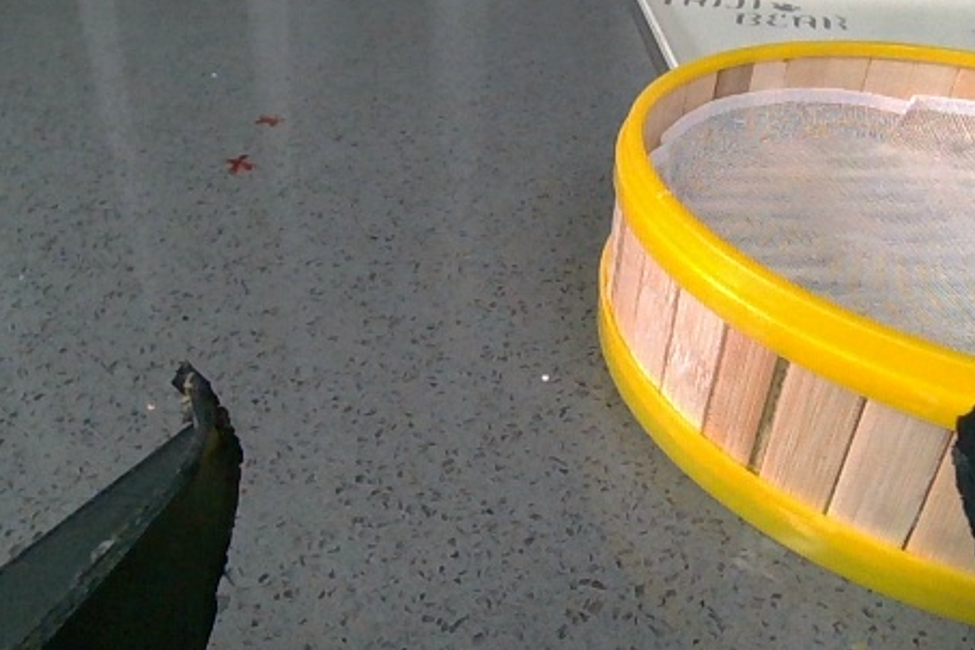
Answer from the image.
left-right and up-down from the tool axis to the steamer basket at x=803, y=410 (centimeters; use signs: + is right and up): 6, -6
